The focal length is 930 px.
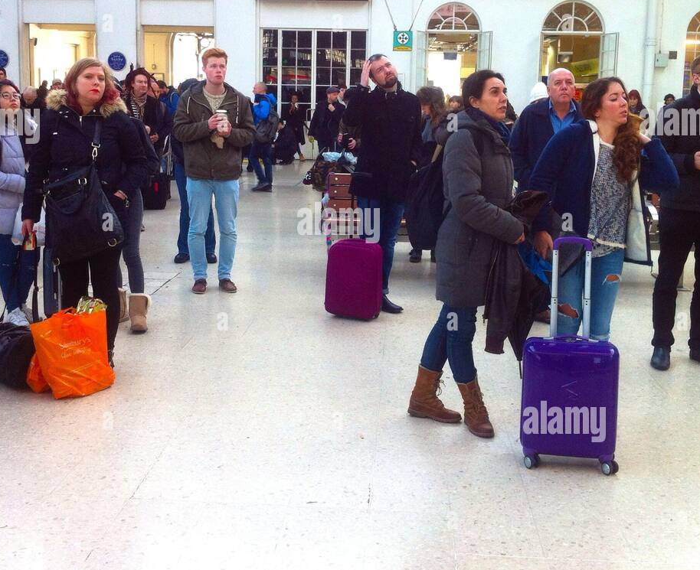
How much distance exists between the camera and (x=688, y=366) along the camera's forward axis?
6.08m

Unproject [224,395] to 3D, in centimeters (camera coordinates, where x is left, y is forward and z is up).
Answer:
(71, 528, -63)

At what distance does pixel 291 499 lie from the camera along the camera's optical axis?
3.91 meters

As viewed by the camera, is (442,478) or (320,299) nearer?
(442,478)

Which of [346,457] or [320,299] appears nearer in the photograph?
[346,457]

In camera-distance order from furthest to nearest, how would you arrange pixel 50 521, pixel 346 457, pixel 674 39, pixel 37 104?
pixel 674 39 > pixel 37 104 > pixel 346 457 > pixel 50 521

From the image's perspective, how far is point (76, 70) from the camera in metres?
5.35

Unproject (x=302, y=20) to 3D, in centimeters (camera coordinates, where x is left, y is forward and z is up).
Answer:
(116, 2225, 642)

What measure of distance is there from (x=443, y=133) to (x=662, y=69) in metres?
16.4

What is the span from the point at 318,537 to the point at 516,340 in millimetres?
1488

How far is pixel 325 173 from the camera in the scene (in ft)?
48.6

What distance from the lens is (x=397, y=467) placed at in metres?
4.29

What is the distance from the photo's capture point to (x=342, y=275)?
710cm

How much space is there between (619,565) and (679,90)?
2038 centimetres

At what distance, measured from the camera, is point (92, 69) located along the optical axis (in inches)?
210

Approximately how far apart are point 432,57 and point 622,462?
19006 millimetres

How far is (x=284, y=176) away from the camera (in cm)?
1930

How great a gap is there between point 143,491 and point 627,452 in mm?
2317

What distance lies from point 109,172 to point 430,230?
2071 mm

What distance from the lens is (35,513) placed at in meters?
3.72

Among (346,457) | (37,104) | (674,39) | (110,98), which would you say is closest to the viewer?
(346,457)

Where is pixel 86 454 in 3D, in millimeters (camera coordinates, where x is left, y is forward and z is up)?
(1245, 4377, -798)
